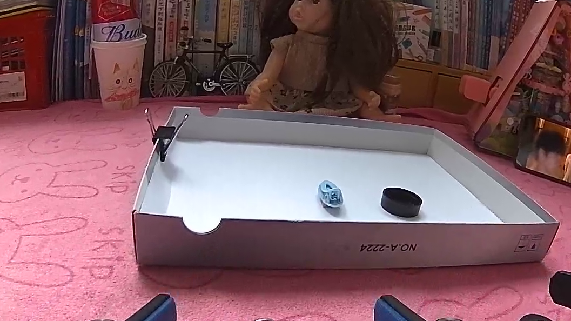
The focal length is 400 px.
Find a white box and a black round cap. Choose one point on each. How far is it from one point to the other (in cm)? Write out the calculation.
White box: at (230, 198), depth ≈ 30.3 cm
Black round cap: at (402, 203), depth ≈ 30.9 cm
Difference across the image ≈ 13.4 cm
Depth difference = 30.9 − 30.3 = 0.6 cm
Straight-line distance = √(difference across the image² + depth difference²) = √(13.4² + 0.6²) = 13.4 cm
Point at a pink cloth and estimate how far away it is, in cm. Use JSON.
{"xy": [5, 222], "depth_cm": 24.0}
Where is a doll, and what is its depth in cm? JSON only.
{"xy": [327, 30], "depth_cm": 49.7}
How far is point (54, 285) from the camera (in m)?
0.196
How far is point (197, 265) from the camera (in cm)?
22.4
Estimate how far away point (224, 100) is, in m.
0.576
